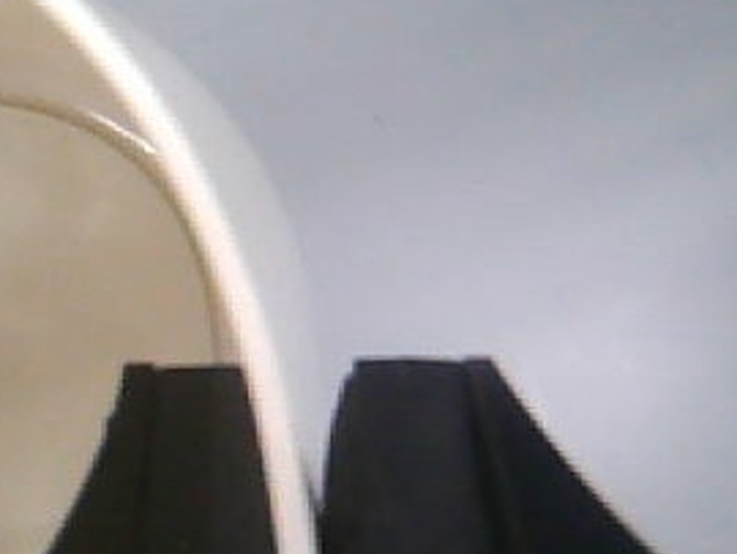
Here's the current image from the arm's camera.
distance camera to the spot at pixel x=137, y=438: 11.2cm
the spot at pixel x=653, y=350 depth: 116.0cm
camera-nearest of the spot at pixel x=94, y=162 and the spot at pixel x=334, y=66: The spot at pixel x=94, y=162
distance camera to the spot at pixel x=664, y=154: 121.3cm
